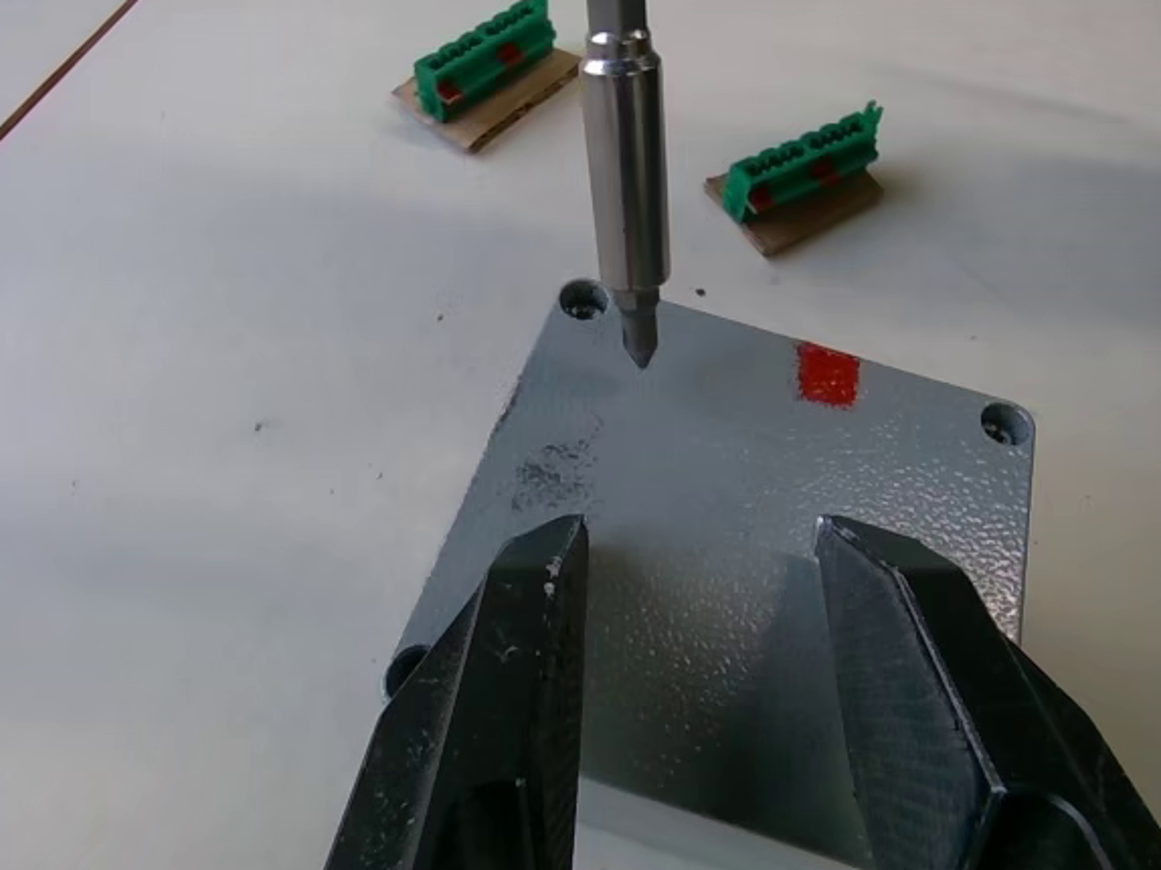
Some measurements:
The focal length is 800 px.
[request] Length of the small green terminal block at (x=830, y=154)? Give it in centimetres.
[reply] 4.5 centimetres
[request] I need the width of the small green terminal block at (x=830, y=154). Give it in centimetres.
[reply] 1.3 centimetres
